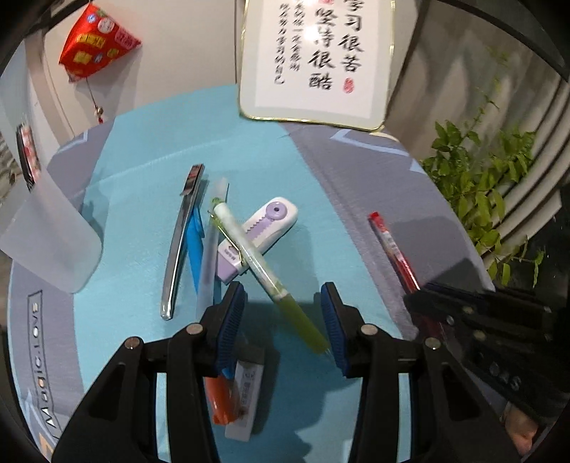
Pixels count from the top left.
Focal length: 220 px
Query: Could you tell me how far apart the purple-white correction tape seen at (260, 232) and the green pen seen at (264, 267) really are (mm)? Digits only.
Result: 30
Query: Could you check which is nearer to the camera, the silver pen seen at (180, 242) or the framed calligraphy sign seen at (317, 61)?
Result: silver pen
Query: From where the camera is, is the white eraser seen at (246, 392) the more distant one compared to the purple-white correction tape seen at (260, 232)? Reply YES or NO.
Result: NO
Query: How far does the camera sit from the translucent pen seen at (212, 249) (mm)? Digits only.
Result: 138
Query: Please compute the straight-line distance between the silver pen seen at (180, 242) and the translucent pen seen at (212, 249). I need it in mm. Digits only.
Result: 28
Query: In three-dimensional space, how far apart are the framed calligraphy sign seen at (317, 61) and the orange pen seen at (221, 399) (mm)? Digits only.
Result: 330
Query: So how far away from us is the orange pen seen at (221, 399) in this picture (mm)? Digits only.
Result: 93
